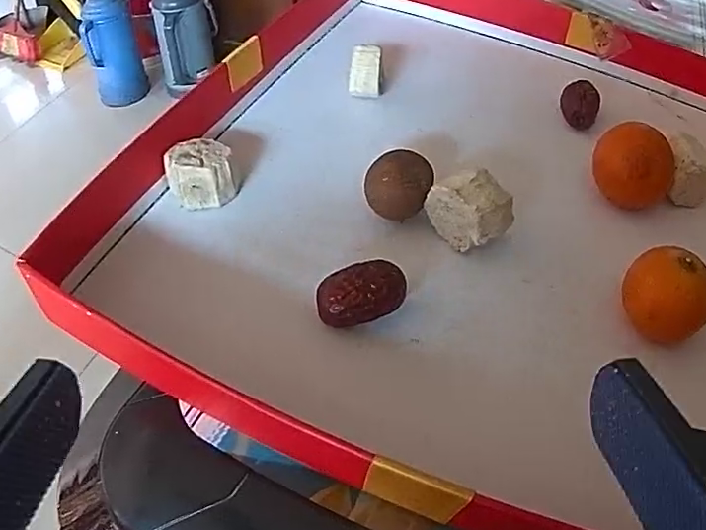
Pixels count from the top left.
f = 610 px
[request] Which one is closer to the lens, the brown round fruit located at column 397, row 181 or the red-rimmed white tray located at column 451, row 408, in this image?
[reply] The red-rimmed white tray is closer.
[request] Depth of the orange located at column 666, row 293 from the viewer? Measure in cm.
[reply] Estimated at 16.6cm.
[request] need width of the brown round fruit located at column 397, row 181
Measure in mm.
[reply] 22mm or so.
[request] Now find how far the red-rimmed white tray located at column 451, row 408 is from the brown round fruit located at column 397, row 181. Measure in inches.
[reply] It's about 3.1in.
